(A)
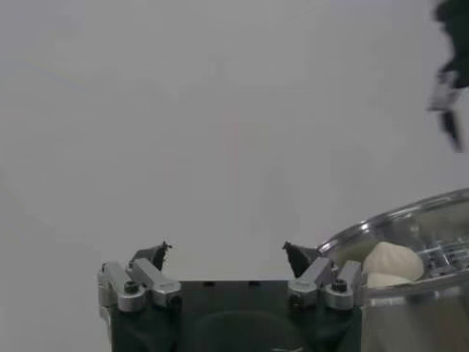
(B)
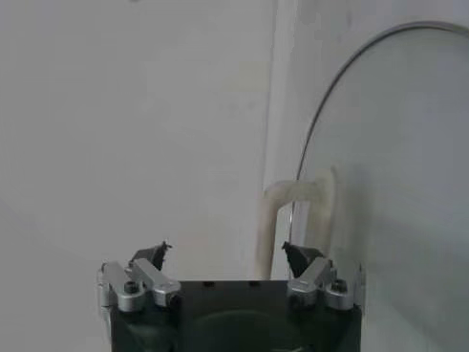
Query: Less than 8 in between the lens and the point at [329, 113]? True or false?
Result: false
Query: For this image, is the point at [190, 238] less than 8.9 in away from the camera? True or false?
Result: false
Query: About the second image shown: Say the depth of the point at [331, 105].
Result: 11.6 in
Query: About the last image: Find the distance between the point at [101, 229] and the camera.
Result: 20.8 in
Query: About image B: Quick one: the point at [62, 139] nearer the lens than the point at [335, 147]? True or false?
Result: false
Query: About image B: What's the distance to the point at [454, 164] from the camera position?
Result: 5.9 in
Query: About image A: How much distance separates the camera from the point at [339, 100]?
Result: 27.6 in
